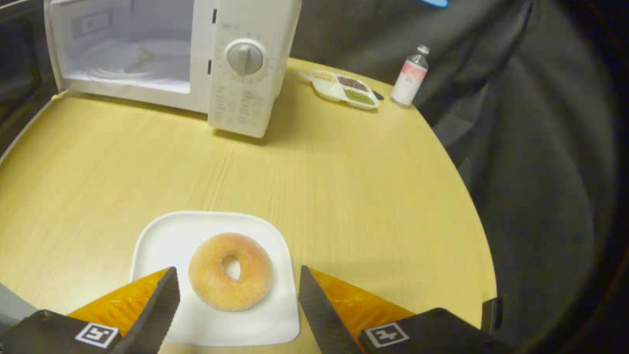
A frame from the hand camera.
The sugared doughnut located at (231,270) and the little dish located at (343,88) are 499 mm apart.
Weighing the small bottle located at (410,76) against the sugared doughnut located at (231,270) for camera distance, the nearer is the sugared doughnut.
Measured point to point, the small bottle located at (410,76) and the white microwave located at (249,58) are 480 mm apart.
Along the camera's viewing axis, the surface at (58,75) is 226 mm out.
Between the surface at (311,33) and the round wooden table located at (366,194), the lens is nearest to the round wooden table located at (366,194).
